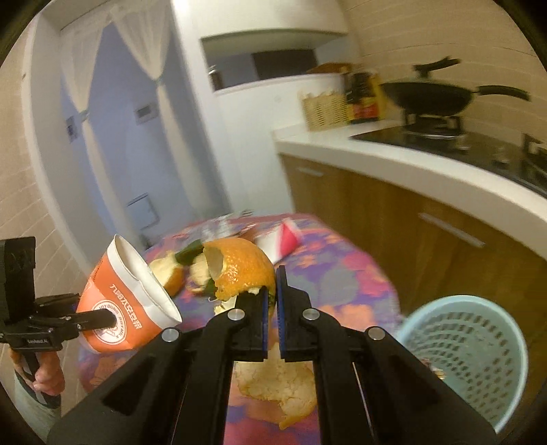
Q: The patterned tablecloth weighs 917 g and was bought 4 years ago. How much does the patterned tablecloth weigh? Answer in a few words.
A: 917 g
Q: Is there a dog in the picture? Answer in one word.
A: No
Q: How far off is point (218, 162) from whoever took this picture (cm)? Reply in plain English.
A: It's roughly 75.2 cm from the lens.
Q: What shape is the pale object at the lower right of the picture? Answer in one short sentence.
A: It is round.
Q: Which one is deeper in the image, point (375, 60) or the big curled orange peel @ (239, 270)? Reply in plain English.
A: That would be point (375, 60).
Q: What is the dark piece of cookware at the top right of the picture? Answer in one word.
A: Wok
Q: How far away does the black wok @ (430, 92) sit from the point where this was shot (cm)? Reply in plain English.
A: The camera is 33.0 cm from the black wok @ (430, 92).
